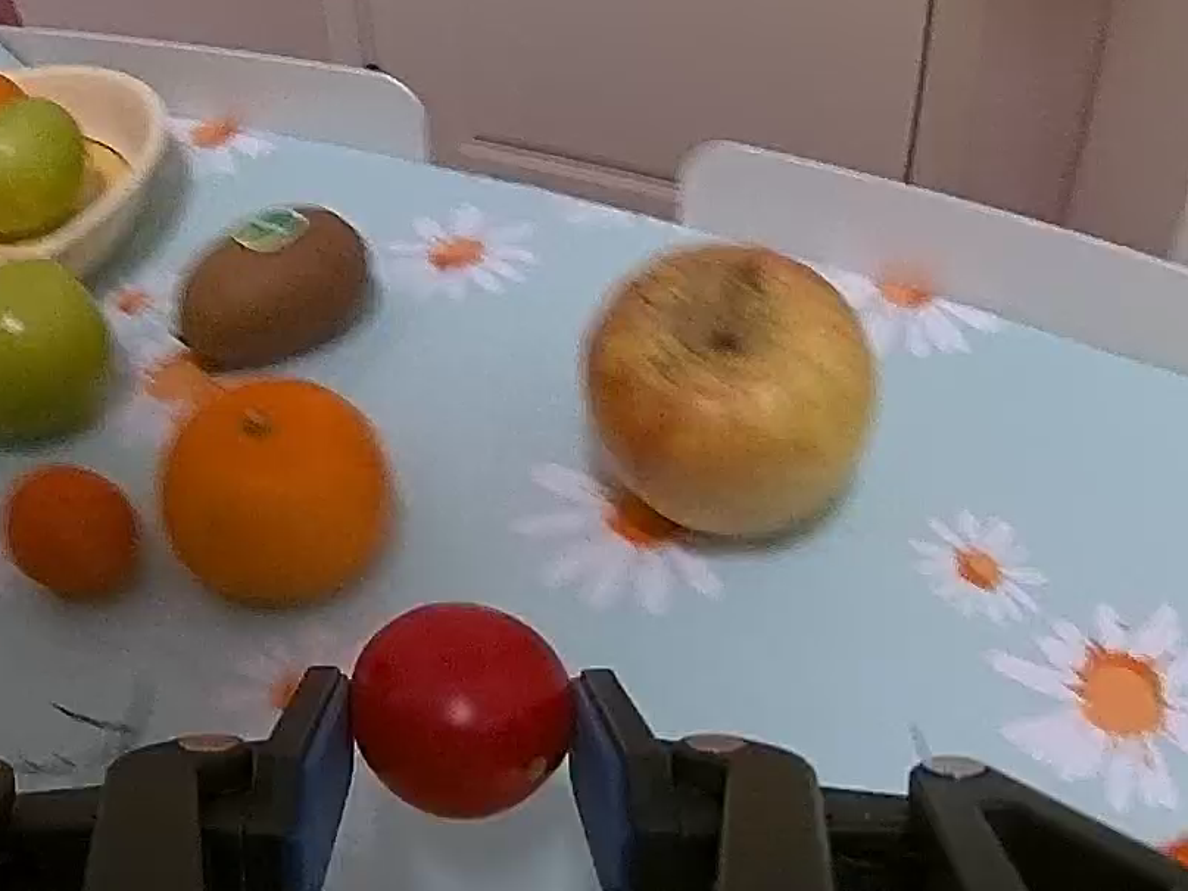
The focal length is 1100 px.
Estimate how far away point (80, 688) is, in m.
0.257
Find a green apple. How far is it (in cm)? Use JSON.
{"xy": [24, 349], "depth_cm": 29.9}
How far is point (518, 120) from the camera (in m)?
1.456
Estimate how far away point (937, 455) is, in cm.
28.8
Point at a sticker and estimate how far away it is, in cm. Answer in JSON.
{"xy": [270, 230], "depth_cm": 33.2}
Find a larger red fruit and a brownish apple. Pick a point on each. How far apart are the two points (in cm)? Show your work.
Larger red fruit: pixel (465, 715), depth ~ 13.0 cm
Brownish apple: pixel (727, 363), depth ~ 24.3 cm
Offset in the image plane ~ 7.9 cm
Depth offset = 24.3 - 13.0 = 11.3 cm
Distance = sqrt(offset in the image plane**2 + depth offset**2) = sqrt(7.9**2 + 11.3**2) = 13.8 cm
